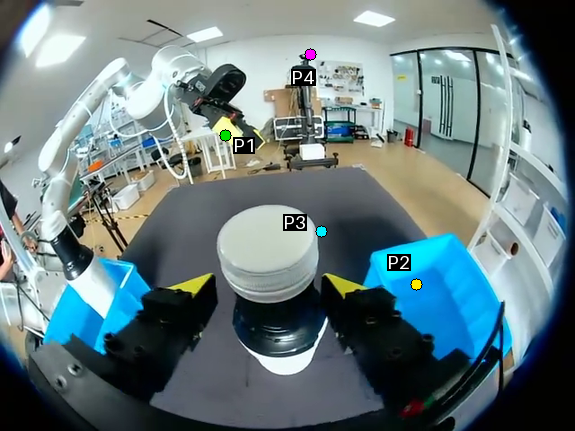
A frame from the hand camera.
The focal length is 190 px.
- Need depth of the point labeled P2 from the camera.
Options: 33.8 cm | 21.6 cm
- 21.6 cm
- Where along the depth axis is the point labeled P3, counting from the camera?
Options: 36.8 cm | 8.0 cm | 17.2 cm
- 36.8 cm
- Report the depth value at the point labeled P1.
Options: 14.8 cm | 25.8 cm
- 25.8 cm
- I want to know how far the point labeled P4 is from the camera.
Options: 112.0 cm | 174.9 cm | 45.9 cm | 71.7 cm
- 174.9 cm
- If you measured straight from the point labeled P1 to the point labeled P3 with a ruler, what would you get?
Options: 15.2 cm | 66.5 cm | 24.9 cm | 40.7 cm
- 24.9 cm
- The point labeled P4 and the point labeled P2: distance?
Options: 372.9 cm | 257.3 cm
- 257.3 cm
